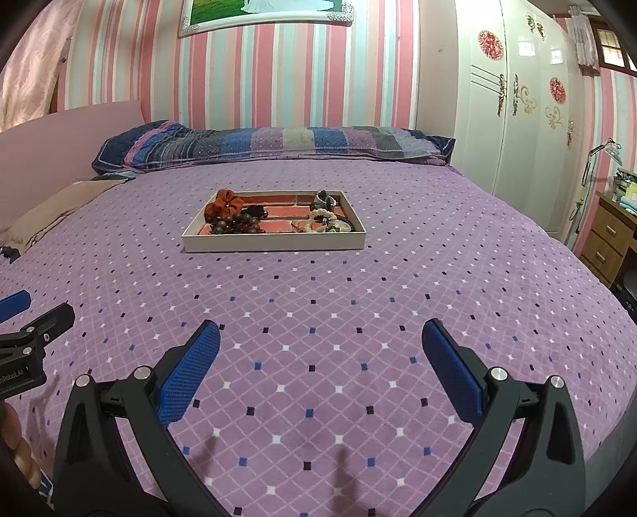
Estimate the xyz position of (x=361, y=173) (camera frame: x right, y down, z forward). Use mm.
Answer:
(175, -320, 944)

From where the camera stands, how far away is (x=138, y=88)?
1326mm

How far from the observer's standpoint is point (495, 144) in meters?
1.158

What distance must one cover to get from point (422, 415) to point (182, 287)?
0.344 m

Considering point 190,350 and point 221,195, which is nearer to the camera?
point 190,350

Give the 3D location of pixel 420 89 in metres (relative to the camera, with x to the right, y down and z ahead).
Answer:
(0.794, -1.271, 1.483)

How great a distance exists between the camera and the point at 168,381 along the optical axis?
64 mm

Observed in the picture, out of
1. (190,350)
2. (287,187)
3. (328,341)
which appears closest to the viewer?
(190,350)

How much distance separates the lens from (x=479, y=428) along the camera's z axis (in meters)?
0.043

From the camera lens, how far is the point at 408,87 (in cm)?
150.9

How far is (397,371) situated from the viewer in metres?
0.219

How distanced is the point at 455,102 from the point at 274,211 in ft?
4.245

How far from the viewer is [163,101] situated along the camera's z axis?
1.446 m

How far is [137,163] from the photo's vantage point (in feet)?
3.608

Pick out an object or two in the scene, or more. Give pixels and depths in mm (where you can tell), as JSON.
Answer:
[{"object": "orange scrunchie", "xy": [224, 201], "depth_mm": 535}, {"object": "shallow beige tray", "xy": [275, 241], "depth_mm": 418}, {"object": "cream scrunchie", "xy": [325, 220], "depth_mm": 480}, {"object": "white wardrobe", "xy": [518, 111]}]

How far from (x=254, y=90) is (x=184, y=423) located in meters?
1.958

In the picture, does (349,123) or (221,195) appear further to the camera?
(349,123)

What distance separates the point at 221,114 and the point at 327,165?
116.4 cm
